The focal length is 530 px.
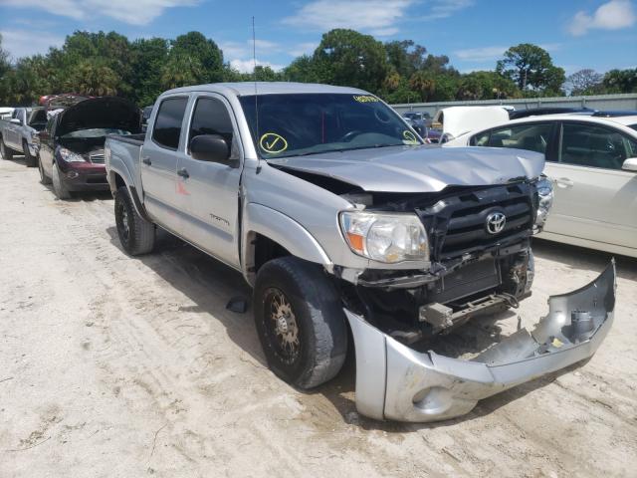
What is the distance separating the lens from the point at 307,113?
4.18m

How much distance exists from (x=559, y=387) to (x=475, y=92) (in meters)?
70.1

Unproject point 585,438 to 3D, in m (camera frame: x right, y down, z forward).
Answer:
(1.48, 1.10, 2.93)

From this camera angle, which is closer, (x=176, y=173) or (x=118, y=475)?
(x=118, y=475)

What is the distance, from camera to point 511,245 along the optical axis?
336 centimetres

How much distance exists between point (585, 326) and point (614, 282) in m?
0.46

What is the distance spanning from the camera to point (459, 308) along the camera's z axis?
3293 millimetres

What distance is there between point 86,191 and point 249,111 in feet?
28.1

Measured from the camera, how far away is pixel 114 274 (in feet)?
19.6

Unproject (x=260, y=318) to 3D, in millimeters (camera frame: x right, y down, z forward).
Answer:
(-397, 539, 3604)

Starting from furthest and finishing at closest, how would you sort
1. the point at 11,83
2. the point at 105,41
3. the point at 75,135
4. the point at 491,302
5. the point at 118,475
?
the point at 105,41
the point at 11,83
the point at 75,135
the point at 491,302
the point at 118,475

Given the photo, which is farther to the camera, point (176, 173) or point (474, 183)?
point (176, 173)

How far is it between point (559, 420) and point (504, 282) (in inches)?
36.7

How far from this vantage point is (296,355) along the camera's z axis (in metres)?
3.31

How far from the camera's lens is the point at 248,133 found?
12.7ft

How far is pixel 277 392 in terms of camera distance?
343cm

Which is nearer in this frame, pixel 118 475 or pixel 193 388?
pixel 118 475

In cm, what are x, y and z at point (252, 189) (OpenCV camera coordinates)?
(-45, -34, 361)

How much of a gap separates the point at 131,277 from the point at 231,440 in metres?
3.35

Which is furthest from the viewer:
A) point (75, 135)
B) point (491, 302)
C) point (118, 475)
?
point (75, 135)

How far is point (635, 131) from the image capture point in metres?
5.46

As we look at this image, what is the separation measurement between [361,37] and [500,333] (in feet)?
235

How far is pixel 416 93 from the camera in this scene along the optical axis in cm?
6531
